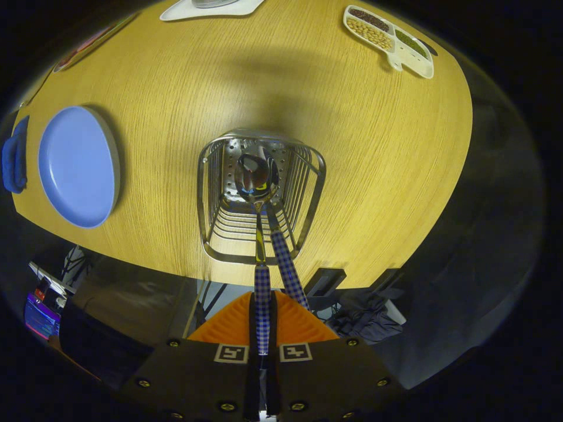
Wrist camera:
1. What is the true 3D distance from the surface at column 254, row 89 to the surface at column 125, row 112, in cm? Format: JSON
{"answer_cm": 15.8}
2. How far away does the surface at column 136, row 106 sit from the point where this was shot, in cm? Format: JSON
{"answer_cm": 14.2}
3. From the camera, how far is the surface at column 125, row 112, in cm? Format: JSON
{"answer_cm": 14.1}
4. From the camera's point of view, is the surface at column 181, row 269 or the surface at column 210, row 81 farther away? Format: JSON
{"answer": "surface at column 181, row 269"}
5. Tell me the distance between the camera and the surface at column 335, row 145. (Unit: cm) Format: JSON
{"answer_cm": 20.2}
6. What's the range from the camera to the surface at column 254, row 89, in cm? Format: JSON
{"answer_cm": 15.9}
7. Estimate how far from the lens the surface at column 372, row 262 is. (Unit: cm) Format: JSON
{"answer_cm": 33.1}
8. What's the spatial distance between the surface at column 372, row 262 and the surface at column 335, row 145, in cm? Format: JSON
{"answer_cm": 26.1}
